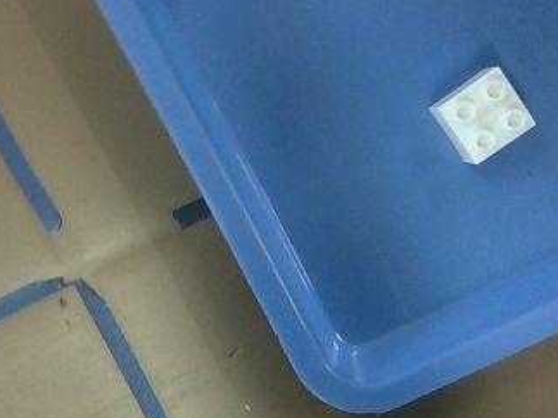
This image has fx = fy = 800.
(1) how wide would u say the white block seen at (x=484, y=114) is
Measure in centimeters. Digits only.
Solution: 3.5
